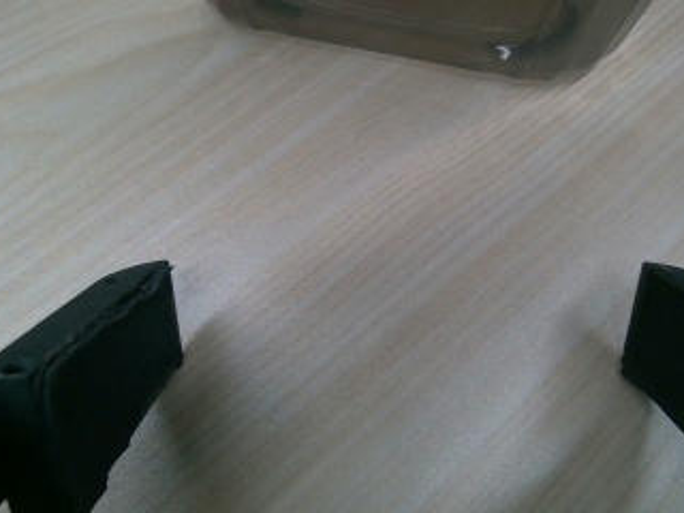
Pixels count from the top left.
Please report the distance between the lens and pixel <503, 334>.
Estimated at 0.099 m.
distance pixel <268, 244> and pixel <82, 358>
Estimated: 0.054 m.
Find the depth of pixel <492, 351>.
The camera is 0.097 m from pixel <492, 351>.
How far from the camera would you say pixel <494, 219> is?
About 0.111 m from the camera.
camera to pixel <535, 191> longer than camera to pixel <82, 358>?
Yes
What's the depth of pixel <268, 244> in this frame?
0.111 m.
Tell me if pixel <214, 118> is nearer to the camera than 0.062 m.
No
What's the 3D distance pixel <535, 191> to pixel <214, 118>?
Estimated: 0.087 m.
